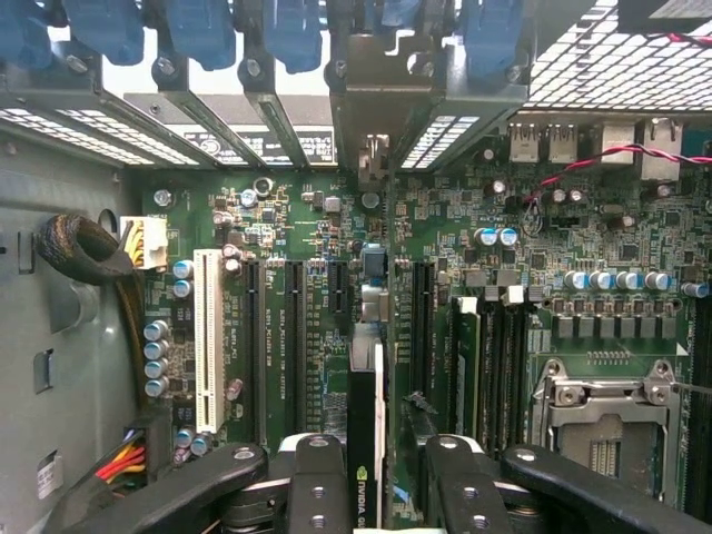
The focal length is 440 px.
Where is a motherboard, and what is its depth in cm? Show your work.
Location: (532, 319)
Endpoints: (146, 354), (694, 313)
Span in the image = √((694 − 146)² + (354 − 313)²) = 550 px
Real span ≈ 27.1 cm
Distance from the camera = focal length × real span ÷ span in the image = 440 × 27.1 ÷ 550 = 21.7 cm
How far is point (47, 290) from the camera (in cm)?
15.6
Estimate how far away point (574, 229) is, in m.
0.21
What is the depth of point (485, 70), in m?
0.10
